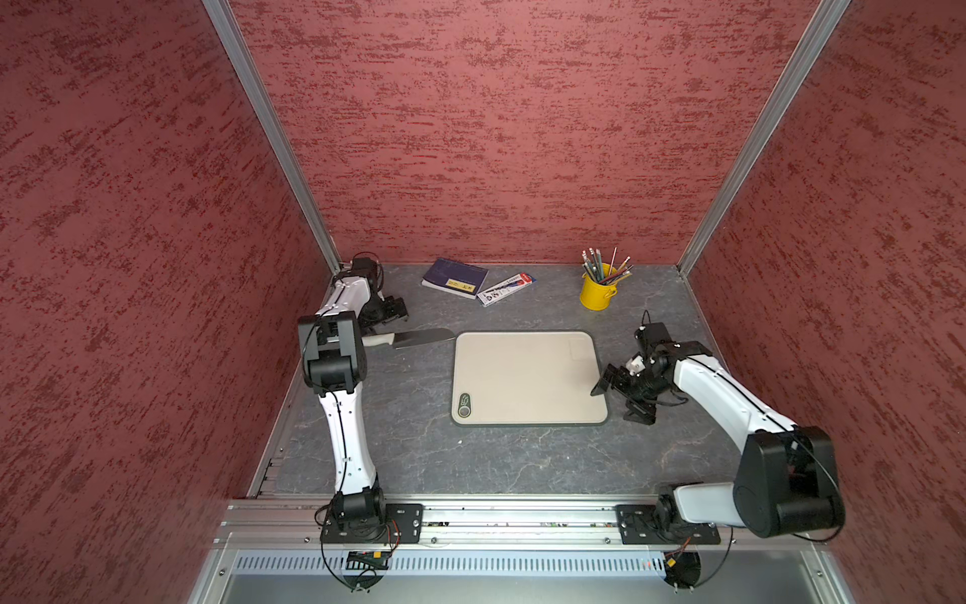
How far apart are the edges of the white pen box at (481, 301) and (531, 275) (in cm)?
18.9
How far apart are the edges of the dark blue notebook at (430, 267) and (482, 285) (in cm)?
18.9
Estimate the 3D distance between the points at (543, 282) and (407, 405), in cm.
57.1
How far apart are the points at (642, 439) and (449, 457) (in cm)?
46.2
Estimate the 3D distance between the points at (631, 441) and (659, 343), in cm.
30.5
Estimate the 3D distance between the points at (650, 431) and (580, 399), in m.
0.180
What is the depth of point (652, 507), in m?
0.773
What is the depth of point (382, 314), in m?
0.951
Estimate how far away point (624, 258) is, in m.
1.038
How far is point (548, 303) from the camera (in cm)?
114.8
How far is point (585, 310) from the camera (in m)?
1.133
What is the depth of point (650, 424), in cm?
76.9
